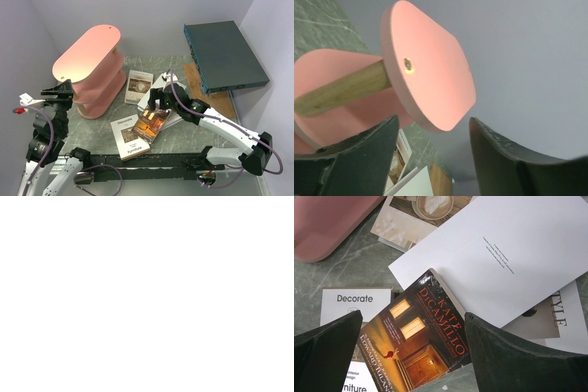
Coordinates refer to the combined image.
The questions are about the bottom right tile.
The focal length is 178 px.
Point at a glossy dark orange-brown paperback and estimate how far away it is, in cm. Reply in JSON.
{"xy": [417, 351], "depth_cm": 25.7}
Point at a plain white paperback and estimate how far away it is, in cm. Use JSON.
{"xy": [503, 249], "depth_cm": 25.1}
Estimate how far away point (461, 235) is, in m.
0.266
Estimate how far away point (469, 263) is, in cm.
26.0
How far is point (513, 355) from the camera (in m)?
0.071
